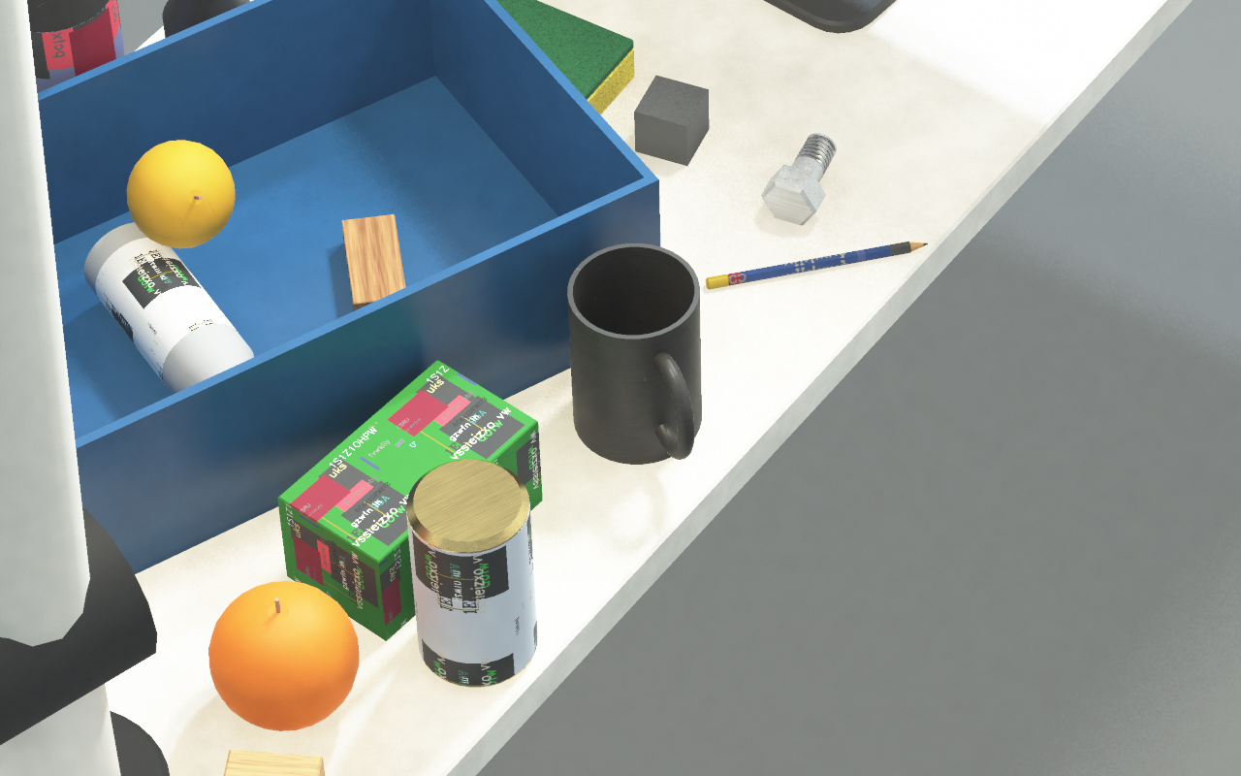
1. What distance is the spot at pixel <686, 607> from the camera at?
A. 5.9 m
B. 3.6 m
C. 9.7 m
B
2. For this image, determine the depth of the bottle at <163, 308>.
A. 1.4 m
B. 4.8 m
C. 2.6 m
D. 0.8 m
C
3. Depth to the mug at <635, 353>, please.
A. 1.5 m
B. 2.5 m
B
4. Please report the distance between the lens and the spot at pixel <688, 560>.
A. 3.6 m
B. 7.8 m
A
